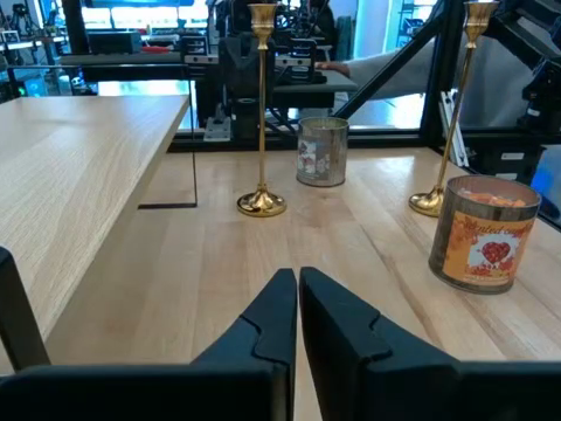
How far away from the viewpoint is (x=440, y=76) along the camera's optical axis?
0.722 metres

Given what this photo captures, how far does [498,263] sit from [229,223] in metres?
0.288

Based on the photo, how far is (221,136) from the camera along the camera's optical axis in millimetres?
745

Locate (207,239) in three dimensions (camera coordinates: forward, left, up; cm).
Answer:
(43.8, 8.6, -3.3)

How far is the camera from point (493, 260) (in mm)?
344

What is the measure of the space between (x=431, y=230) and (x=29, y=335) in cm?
44.9

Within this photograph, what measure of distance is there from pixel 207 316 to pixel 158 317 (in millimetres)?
42

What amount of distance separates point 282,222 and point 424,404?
1.434 ft

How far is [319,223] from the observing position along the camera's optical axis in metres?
0.478

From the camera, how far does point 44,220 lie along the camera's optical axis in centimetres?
16.1

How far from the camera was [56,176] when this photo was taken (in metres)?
0.207

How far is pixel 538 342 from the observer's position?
0.310 meters

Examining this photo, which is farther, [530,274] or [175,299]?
[530,274]

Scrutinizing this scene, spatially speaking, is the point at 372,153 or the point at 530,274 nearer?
the point at 530,274

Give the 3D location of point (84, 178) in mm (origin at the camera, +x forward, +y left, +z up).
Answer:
(205, 110, 18)

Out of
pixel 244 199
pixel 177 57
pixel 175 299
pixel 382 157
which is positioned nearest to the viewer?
pixel 175 299

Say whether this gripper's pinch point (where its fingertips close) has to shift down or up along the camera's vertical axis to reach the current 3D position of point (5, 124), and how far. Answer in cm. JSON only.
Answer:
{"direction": "up", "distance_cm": 9.3}

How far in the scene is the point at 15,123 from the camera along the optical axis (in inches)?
12.18

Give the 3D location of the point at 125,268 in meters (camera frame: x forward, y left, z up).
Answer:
(0.380, 0.160, -0.060)

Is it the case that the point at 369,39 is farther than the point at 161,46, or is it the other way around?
the point at 369,39

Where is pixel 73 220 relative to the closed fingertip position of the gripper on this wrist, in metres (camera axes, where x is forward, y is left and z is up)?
(0.052, 0.095, 0.016)

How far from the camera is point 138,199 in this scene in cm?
20.0

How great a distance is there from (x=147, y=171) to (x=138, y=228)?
0.821 feet

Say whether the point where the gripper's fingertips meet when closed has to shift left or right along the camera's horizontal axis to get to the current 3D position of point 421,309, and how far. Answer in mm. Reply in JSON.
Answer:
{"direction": "right", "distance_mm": 120}

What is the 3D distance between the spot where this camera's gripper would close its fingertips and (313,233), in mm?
348

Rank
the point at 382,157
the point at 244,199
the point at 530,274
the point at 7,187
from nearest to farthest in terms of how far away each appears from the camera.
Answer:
the point at 7,187, the point at 530,274, the point at 244,199, the point at 382,157

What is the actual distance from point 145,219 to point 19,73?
16.384 feet
